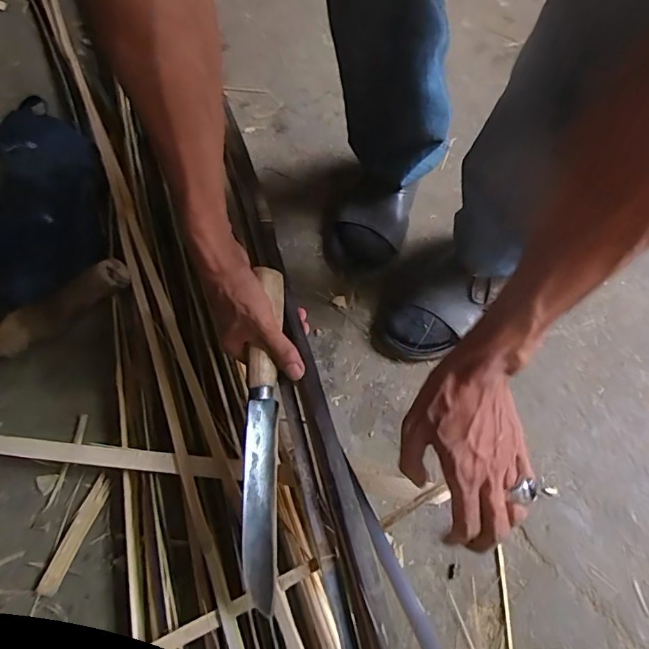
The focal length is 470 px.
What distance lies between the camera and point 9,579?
487mm

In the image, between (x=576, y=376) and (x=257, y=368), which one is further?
(x=576, y=376)

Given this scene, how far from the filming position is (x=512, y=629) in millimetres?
456

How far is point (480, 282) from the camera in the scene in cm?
58.9

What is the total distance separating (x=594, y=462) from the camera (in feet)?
1.754

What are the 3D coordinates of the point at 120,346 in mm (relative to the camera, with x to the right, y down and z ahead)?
(-256, 28, 588)

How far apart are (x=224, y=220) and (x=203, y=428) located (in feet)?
0.810

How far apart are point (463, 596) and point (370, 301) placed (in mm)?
363

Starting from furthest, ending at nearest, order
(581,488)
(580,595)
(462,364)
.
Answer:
(581,488)
(580,595)
(462,364)

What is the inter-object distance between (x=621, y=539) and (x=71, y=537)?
1.924ft

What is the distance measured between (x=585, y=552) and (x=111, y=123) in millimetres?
902

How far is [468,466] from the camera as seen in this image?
344mm

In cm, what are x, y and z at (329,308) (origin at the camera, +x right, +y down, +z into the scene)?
(0.7, -2.3, 64.6)

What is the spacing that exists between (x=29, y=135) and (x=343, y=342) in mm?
622

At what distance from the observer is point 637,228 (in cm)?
25.1

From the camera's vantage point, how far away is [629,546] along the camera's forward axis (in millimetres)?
490

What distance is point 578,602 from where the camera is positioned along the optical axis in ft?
1.535

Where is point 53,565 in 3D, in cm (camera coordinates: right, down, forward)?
(-28.4, 25.3, 49.0)

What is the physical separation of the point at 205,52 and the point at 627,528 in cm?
59.4

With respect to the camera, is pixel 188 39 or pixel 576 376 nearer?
pixel 188 39

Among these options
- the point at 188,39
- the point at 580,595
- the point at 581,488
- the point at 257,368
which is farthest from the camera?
the point at 581,488

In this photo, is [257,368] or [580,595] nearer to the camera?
[257,368]

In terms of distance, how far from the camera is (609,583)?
1.562 feet
